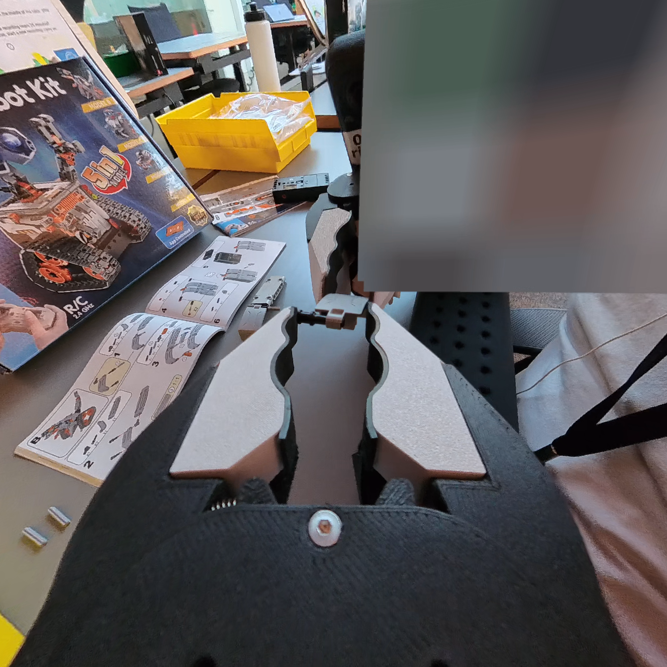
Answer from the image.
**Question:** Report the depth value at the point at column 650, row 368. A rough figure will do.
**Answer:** 7 inches

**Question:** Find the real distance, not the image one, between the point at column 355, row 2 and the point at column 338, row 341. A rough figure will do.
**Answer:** 57 inches

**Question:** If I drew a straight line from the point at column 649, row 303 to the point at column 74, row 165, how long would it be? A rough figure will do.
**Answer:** 22 inches

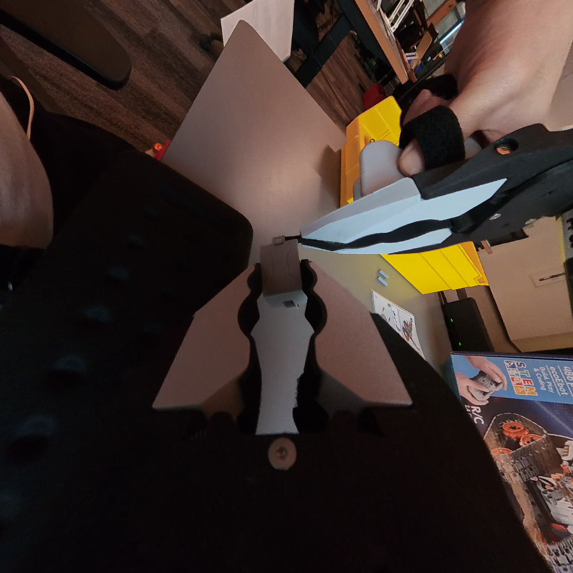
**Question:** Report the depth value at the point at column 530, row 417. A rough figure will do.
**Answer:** 12 inches

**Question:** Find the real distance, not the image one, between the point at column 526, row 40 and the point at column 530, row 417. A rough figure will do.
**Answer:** 16 inches

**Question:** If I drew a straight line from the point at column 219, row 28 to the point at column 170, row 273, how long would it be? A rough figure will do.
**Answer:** 93 inches

